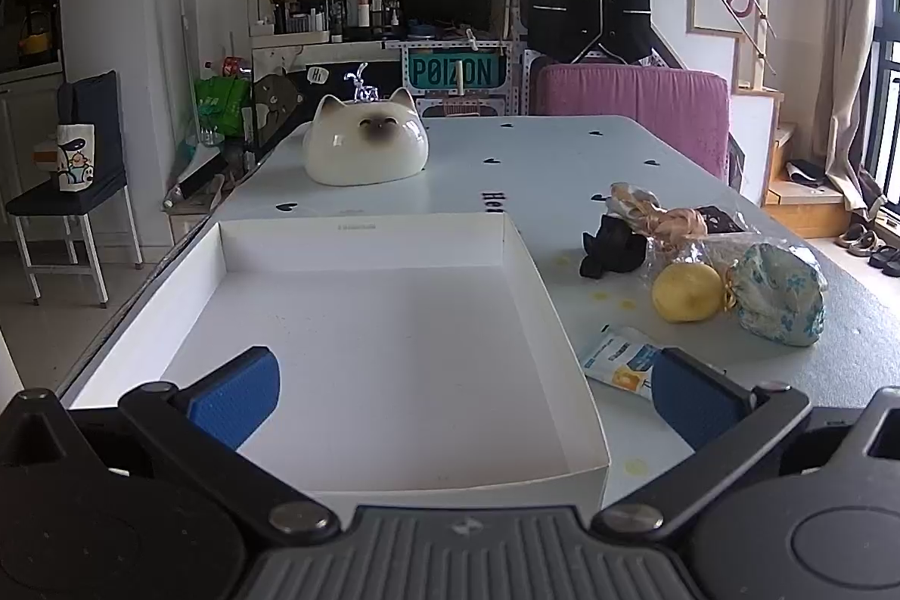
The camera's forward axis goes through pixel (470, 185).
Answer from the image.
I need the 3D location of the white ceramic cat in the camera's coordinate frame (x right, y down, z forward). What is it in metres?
(-0.144, -0.104, 0.726)

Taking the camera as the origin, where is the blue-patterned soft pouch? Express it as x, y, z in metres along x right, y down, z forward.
(0.236, 0.050, 0.376)

